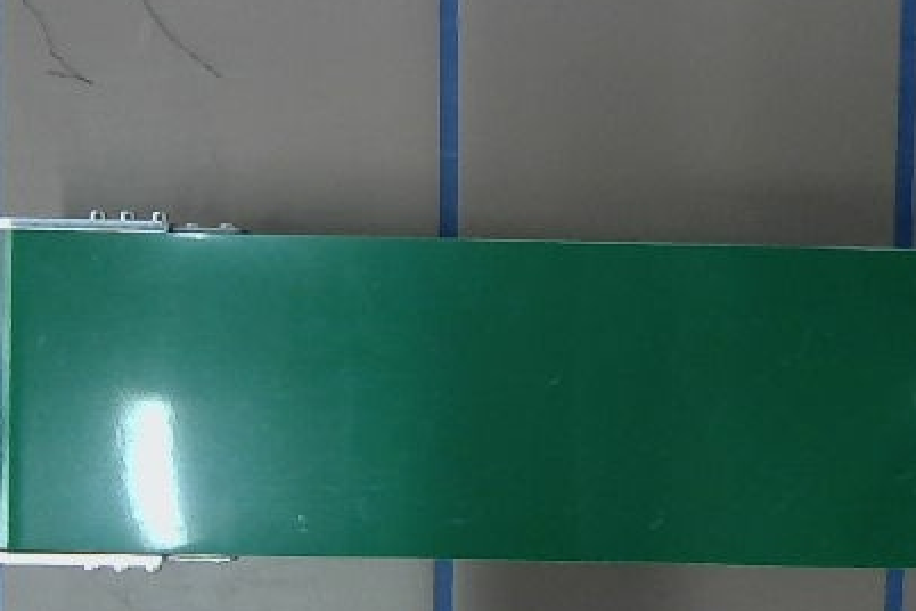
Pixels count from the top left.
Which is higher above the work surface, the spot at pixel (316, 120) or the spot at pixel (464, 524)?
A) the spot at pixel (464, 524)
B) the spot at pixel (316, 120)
A
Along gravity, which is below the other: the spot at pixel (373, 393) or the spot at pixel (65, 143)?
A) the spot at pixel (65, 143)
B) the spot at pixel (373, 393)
A
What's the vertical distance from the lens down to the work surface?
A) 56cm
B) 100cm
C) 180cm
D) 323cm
A
